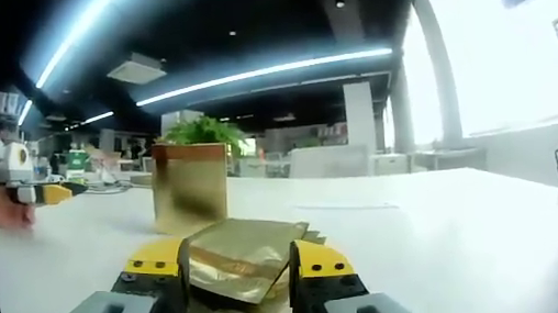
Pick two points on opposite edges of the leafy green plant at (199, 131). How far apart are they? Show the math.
Physical span ≈ 34.1 cm
Edge pixels: (171, 126), (245, 140)
Apparent span = √((245 - 171)² + (140 - 126)²) = 75 px
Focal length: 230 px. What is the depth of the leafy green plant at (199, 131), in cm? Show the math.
Depth = focal length × physical span / apparent span = 230 × 34.1 / 75 = 104.6 cm
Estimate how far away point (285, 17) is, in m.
2.953
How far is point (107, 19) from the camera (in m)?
2.536
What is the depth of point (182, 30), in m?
3.095
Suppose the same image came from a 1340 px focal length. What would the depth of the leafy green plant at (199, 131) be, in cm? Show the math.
Depth = focal length × physical span / apparent span = 1340 × 34.1 / 75 = 609.3 cm
